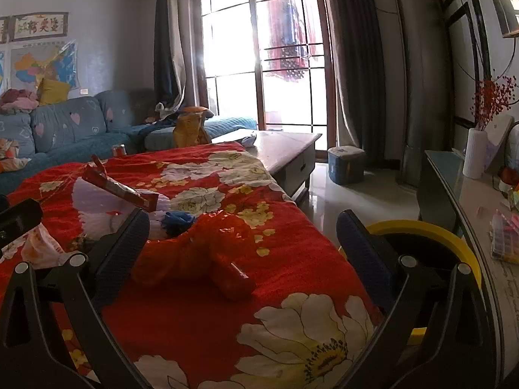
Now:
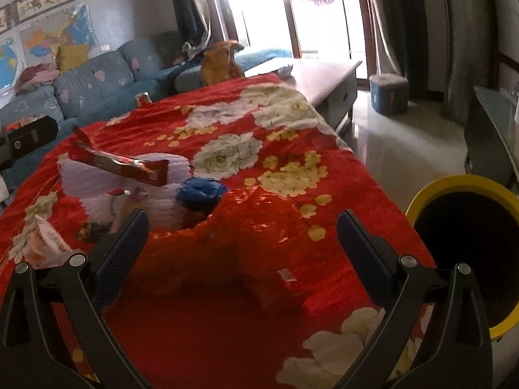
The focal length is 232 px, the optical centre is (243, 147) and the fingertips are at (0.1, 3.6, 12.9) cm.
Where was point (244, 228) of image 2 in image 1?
[214, 231]
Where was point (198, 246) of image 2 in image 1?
[180, 248]
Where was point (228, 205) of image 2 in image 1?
[203, 220]
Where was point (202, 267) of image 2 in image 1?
[182, 262]
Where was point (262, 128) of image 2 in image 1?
[225, 185]
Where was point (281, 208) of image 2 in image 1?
[237, 222]
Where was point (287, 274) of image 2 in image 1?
[241, 271]
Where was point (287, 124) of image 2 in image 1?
[245, 182]
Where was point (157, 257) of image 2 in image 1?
[149, 257]
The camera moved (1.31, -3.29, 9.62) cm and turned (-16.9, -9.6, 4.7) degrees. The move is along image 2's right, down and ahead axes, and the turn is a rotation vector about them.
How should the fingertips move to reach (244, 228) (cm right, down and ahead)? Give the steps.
In image 1: (214, 231)
Lens distortion: small
With the camera's turn undone = (214, 231) rotated by (16.9, 9.6, -4.7) degrees = (258, 159)
Parallax in y = 159 − 228 = -69 px
Pixels from centre = 159 − 147 = 12 px
Depth = (focal length × move down − pixels from centre × move ahead) ÷ parallax = (232 × (-3.29) − 12 × 9.62) ÷ (-69) = (-763.28 − 115.44) ÷ (-69) = -878.72 ÷ (-69) = 12.7 cm
Right of the camera ≈ 0.1 cm
Down from the camera ≈ 4.6 cm
From the fingertips = (right, down, depth) − fingertips = (0.1, 4.6, 12.7) − (0.1, 3.6, 12.9) = (0.0, 1.0, -0.2) cm
Between the fingers? yes
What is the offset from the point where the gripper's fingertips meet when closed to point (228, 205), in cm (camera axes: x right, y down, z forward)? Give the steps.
In image 1: (203, 220)
Lens distortion: small
With the camera's turn undone = (203, 220) rotated by (16.9, 9.6, -4.7) degrees = (246, 150)
Parallax in y = 150 − 205 = -55 px
Pixels from centre = 150 − 147 = 3 px
Depth = (focal length × move down − pixels from centre × move ahead) ÷ parallax = (232 × (-3.29) − 3 × 9.62) ÷ (-55) = (-763.28 − 28.86) ÷ (-55) = -792.14 ÷ (-55) = 14.4 cm
Right of the camera = (x − centre x) × depth ÷ focal length = (228 − 243) × 14.4 ÷ 232 = -0.9 cm
Down from the camera = (y − centre y) × depth ÷ focal length = (205 − 147) × 14.4 ÷ 232 = 3.6 cm
From the fingertips = (right, down, depth) − fingertips = (-0.9, 3.6, 14.4) − (0.1, 3.6, 12.9) = (-1.0, 0.0, 1.5) cm
Between the fingers? maybe
